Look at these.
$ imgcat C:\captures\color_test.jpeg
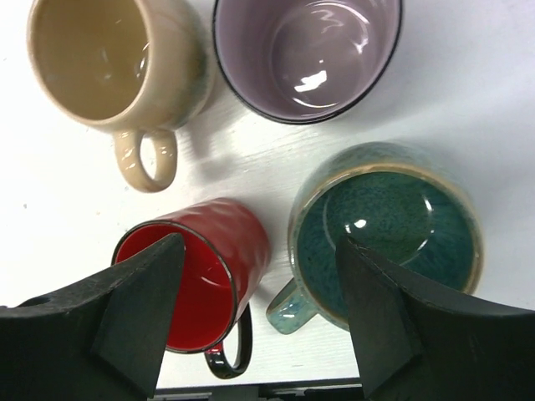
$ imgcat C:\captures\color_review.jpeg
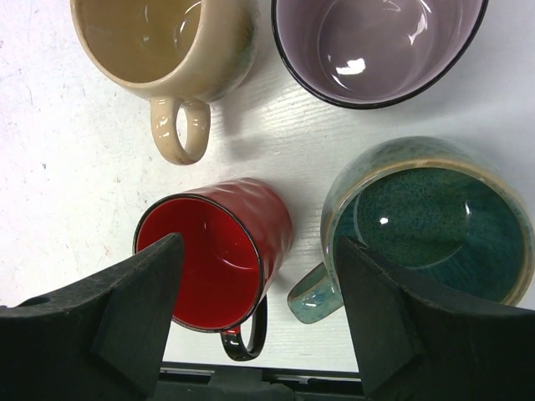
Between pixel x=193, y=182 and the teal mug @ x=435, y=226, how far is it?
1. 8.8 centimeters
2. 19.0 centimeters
2
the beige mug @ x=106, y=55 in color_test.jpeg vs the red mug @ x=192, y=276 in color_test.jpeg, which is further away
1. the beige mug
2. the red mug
2
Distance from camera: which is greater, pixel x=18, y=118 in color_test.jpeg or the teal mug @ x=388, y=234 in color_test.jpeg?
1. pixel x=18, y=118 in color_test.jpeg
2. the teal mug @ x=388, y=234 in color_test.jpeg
1
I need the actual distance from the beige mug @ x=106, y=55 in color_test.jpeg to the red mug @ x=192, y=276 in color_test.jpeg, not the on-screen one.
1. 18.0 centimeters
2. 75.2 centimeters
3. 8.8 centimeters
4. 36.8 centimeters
1
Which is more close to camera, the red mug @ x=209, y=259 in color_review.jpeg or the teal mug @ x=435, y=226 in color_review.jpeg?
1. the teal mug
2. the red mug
1
